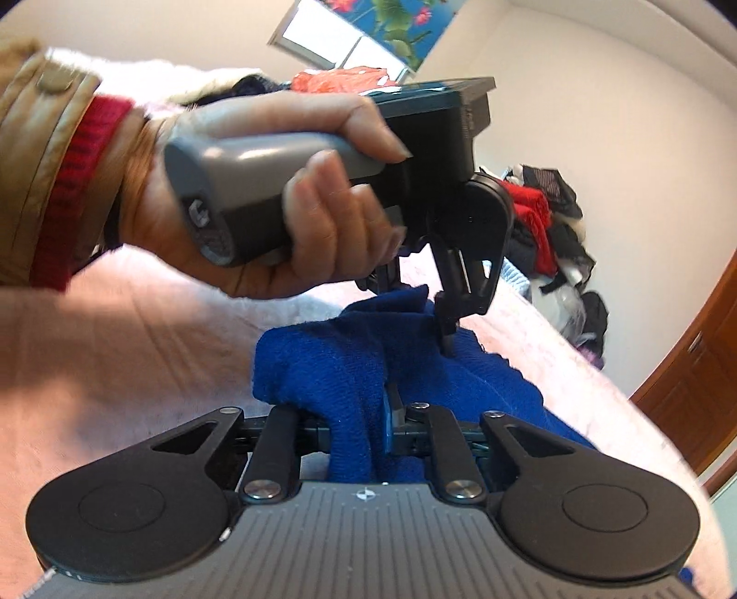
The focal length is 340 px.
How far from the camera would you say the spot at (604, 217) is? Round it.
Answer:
193cm
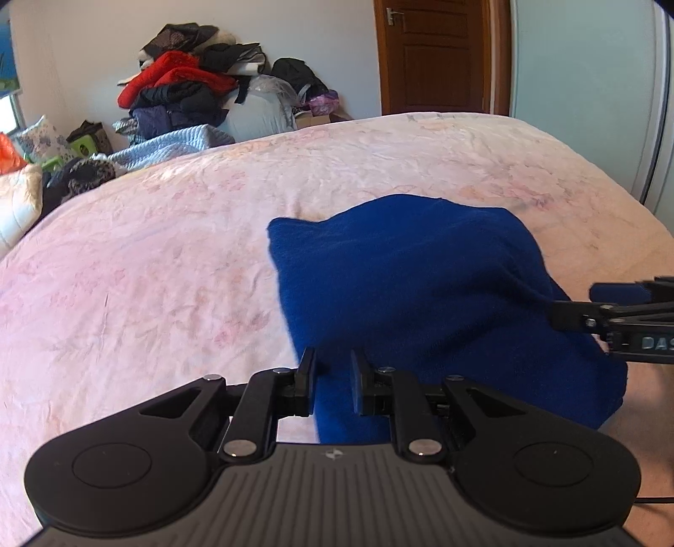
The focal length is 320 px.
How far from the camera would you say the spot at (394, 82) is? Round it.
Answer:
197cm
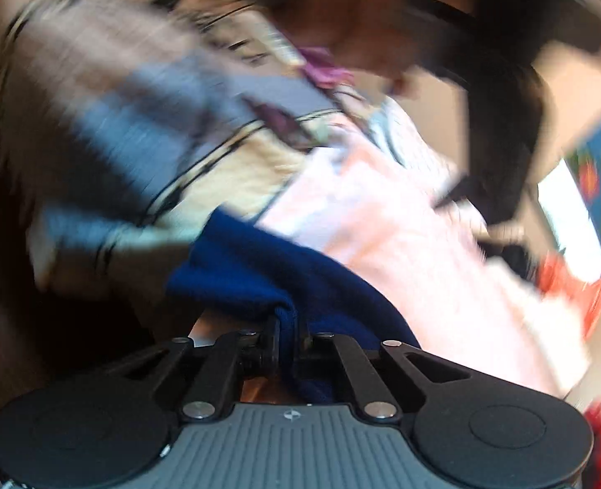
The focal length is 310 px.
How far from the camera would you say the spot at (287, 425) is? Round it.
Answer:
5cm
